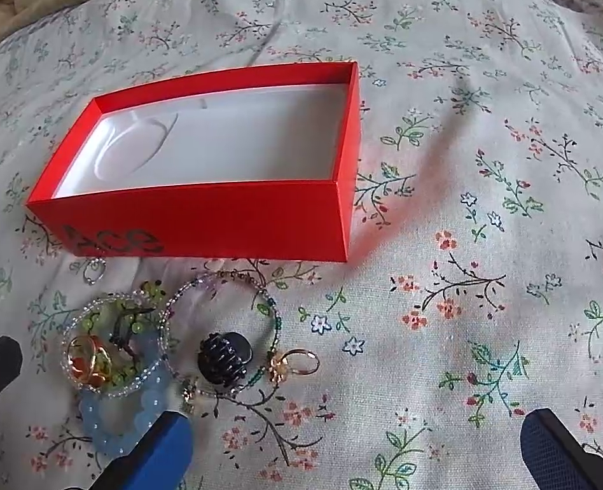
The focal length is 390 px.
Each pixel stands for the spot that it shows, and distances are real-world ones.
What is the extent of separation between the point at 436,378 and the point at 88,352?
6.49 inches

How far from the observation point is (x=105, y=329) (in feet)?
0.630

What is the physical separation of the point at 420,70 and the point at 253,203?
0.202m

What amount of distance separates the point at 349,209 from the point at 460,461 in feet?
0.417

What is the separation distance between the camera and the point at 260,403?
0.517 feet

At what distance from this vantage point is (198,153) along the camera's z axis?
20.2cm

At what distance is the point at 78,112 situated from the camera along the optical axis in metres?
0.318

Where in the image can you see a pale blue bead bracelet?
(122, 419)

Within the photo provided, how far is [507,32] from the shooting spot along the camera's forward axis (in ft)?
1.063

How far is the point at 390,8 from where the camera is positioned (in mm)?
355

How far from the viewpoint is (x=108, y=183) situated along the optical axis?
0.679 feet

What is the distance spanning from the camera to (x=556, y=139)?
0.753 feet

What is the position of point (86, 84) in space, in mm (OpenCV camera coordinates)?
(-239, -181, 360)

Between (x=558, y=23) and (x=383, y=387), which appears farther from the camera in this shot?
(x=558, y=23)

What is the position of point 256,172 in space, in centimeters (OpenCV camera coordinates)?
(-2.2, -3.4, 18.2)

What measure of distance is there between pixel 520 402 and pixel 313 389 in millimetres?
93

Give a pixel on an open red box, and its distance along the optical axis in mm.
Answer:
(205, 223), 179 mm

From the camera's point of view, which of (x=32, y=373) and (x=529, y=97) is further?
(x=529, y=97)

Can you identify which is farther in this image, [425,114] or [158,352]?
[425,114]
